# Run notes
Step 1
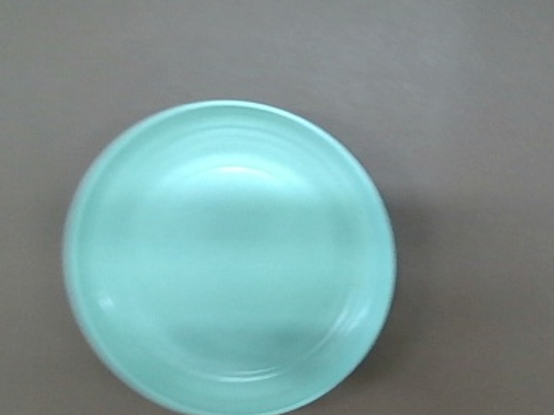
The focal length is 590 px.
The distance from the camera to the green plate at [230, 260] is 14.6 in.
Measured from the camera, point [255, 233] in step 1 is 14.4 in away.
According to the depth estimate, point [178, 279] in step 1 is 14.7 in from the camera.
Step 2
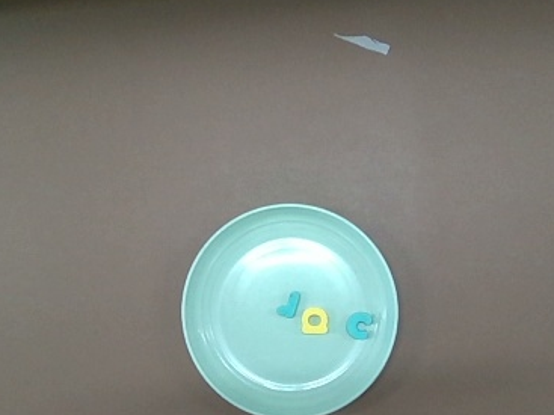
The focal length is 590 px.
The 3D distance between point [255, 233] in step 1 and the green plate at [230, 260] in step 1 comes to 0.9 in.
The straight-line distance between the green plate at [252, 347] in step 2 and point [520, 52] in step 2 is 14.8 in.
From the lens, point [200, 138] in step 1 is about 14.0 in away.
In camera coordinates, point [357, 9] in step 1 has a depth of 14.0 in.
